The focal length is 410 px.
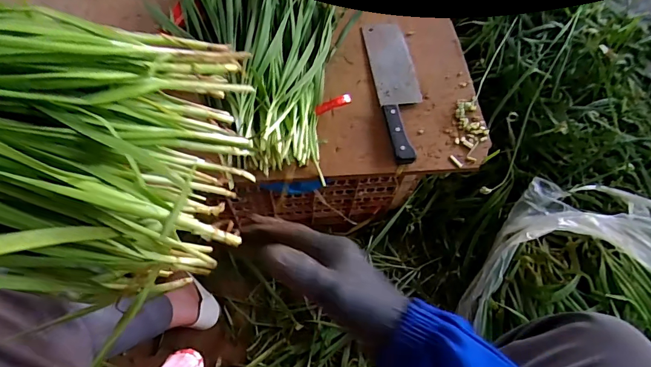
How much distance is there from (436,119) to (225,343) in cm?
53.7

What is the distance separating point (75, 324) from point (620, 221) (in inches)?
32.85

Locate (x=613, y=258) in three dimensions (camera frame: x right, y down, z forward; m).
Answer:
(0.491, 0.128, 0.706)

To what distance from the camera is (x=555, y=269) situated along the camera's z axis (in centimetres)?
71.0

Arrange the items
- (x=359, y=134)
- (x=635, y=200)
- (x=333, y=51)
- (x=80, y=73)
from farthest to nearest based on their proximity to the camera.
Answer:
(x=635, y=200) > (x=333, y=51) > (x=359, y=134) > (x=80, y=73)

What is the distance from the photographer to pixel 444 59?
681 mm

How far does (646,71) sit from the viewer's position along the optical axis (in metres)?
1.047

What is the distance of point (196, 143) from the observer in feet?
1.044

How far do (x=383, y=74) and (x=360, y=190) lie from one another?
206 mm

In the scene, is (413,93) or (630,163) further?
(630,163)

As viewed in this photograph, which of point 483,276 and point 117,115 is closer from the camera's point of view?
point 117,115

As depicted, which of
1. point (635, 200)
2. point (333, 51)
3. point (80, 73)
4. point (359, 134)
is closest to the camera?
point (80, 73)

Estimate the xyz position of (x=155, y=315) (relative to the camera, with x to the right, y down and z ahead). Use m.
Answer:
(-0.252, 0.196, 0.615)

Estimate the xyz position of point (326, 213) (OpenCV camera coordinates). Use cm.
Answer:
(0.2, 6.1, 84.4)

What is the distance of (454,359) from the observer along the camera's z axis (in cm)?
26.7

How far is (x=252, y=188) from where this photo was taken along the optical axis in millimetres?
675

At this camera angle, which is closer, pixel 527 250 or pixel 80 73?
pixel 80 73

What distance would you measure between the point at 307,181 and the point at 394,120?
0.158 metres

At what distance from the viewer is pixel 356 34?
68.7 cm

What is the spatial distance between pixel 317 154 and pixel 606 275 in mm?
523

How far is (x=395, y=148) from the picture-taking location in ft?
1.884

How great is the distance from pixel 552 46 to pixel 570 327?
2.040 feet

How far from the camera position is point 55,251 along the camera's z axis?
0.852ft
